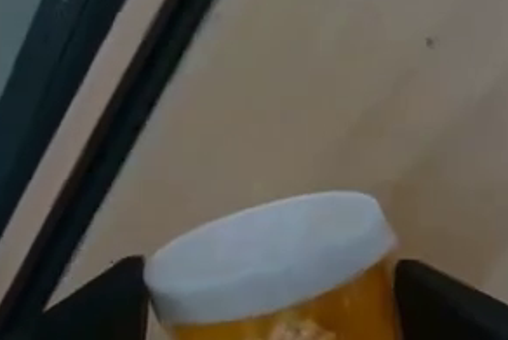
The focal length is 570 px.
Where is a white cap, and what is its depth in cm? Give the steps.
Position in the image: (287, 248)
Opposite edges: (152, 296), (385, 218)
Span in pixels = sqrt((385 - 152)**2 + (296 - 218)**2) = 246 px
True span ~ 4.2 cm
Depth = focal length * true span / span in pixels = 570 * 4.2 / 246 = 9.7 cm
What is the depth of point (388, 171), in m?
0.259
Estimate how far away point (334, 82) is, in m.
0.257
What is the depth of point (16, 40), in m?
1.110
